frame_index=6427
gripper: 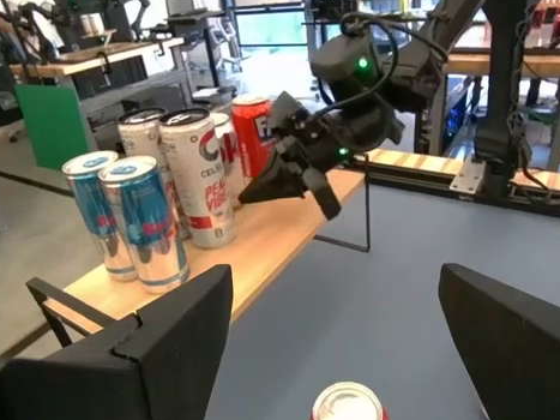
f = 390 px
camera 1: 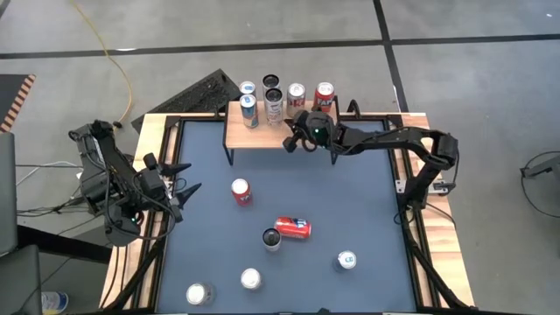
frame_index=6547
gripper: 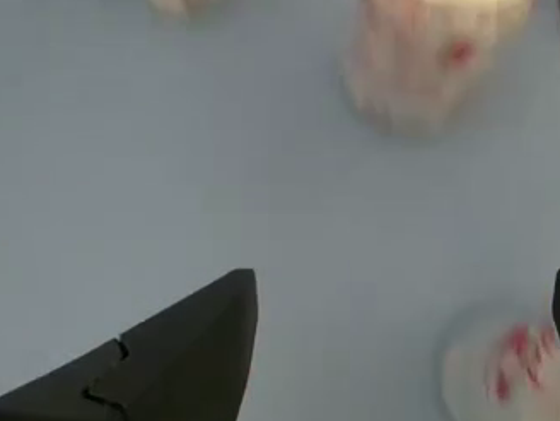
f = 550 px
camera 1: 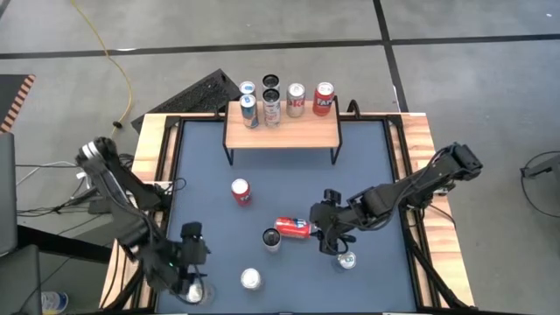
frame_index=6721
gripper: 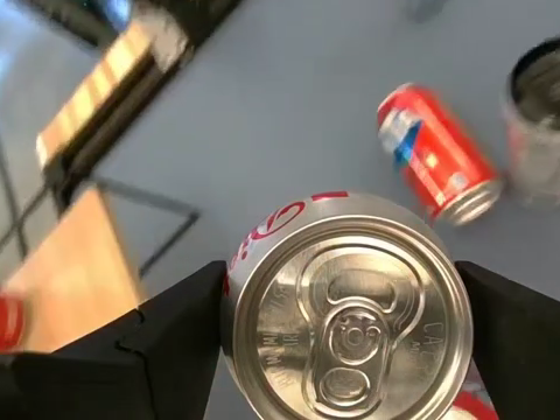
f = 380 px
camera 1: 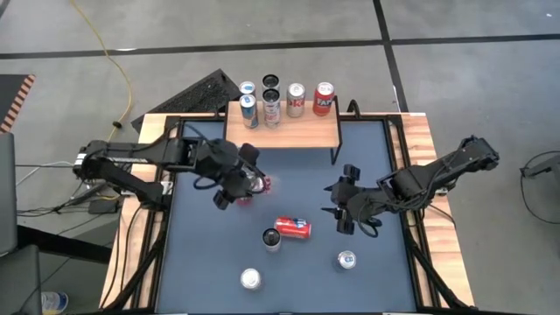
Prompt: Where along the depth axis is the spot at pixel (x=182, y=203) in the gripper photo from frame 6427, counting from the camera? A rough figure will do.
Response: Roughly 0.43m.

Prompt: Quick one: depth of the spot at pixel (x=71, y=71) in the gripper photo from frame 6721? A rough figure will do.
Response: Roughly 2.35m.

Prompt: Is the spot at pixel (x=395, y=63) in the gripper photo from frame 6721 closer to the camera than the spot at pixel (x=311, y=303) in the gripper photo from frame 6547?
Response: No.

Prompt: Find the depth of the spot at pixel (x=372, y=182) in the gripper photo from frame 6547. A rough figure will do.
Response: Roughly 0.28m.

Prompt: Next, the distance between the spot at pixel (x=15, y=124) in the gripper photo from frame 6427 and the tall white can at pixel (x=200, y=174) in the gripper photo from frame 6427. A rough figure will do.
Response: Roughly 2.94m.

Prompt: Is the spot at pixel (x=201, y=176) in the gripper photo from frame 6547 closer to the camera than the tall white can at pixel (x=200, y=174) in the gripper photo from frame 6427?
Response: Yes.

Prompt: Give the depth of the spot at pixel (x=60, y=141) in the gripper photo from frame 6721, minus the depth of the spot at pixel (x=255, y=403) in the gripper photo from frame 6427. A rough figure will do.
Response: 0.31m.

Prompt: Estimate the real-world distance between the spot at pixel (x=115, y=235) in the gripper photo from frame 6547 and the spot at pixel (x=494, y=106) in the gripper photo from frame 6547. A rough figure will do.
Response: Roughly 0.20m.

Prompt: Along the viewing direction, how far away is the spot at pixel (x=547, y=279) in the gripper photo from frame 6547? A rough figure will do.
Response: Roughly 0.26m.

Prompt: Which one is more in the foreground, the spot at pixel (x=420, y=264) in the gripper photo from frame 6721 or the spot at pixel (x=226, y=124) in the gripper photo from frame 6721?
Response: The spot at pixel (x=420, y=264) in the gripper photo from frame 6721.

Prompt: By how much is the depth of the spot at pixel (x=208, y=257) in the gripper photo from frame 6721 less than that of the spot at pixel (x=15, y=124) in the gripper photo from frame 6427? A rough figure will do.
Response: 2.24m.

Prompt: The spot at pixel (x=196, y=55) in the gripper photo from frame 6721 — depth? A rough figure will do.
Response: Roughly 0.62m.

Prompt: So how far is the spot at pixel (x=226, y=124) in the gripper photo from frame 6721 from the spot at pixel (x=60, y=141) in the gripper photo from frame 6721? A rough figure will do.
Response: Roughly 0.40m.

